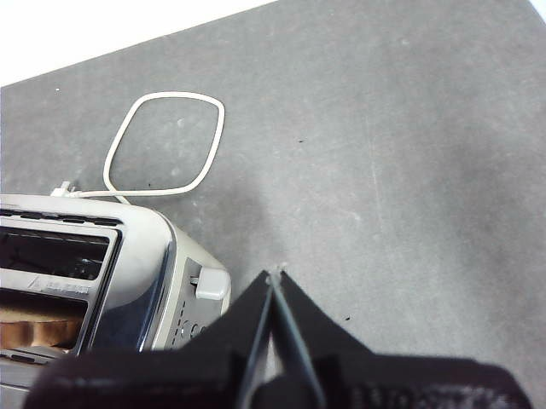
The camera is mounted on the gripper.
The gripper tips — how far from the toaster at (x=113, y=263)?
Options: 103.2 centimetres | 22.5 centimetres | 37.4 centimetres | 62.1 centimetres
22.5 centimetres
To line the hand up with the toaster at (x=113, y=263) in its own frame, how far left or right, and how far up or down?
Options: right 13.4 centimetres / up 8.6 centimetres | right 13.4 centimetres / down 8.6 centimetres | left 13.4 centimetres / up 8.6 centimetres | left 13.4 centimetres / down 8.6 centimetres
left 13.4 centimetres / down 8.6 centimetres
